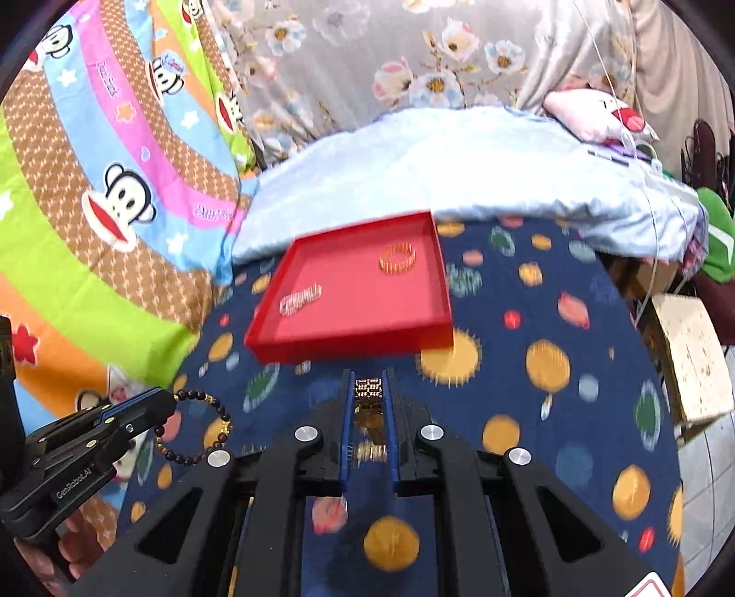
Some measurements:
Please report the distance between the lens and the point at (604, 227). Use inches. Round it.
15 in.
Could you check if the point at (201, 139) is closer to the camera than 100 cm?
Yes.
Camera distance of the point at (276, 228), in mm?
565 mm.
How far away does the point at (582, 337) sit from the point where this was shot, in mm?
254 mm.
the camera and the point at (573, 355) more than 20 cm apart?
Yes.
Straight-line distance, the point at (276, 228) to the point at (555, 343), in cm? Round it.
54 cm.
